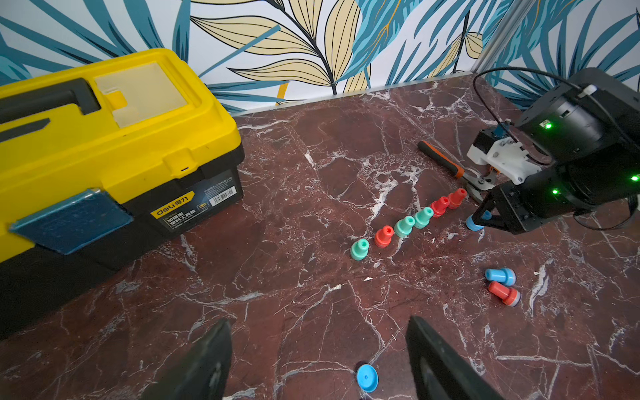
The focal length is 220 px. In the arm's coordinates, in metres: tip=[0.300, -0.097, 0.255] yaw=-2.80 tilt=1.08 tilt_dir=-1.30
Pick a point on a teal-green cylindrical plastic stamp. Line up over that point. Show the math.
Teal-green cylindrical plastic stamp: at (405, 224)
Spot straight below the gripper: (295, 352)
Error right in the picture: about 0.170 m
Error up in the picture: about 0.168 m
Picture right, in the arm's axes = (cos(yaw), sin(yaw)) = (cos(-2.80), sin(-2.80)) = (-0.942, -0.335)
Picture up, in the arm's axes = (-sin(yaw), cos(yaw)) = (0.335, -0.942)
Move = error right * picture right + error up * picture up = 0.170 * (-0.942, -0.335) + 0.168 * (0.335, -0.942) = (-0.104, -0.215) m
New position = tip + move = (0.300, -0.097) + (-0.104, -0.215) = (0.196, -0.312) m
Distance to move = sqrt((-0.104)^2 + (-0.215)^2) = 0.239 m
Lined up to begin with (within 0.02 m)? 0.239 >= 0.02, so no
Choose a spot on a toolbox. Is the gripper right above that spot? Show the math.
Toolbox: at (121, 146)
Spot straight below the gripper: (295, 352)
Error right in the picture: about -0.182 m
Error up in the picture: about 0.148 m
Picture right, in the arm's axes = (cos(yaw), sin(yaw)) = (cos(-2.80), sin(-2.80)) = (-0.942, -0.335)
Picture up, in the arm's axes = (-sin(yaw), cos(yaw)) = (0.335, -0.942)
Move = error right * picture right + error up * picture up = -0.182 * (-0.942, -0.335) + 0.148 * (0.335, -0.942) = (0.221, -0.078) m
New position = tip + move = (0.300, -0.097) + (0.221, -0.078) = (0.521, -0.175) m
Distance to move = sqrt(0.221^2 + (-0.078)^2) = 0.234 m
Lined up (within 0.02 m)? 0.234 >= 0.02, so no
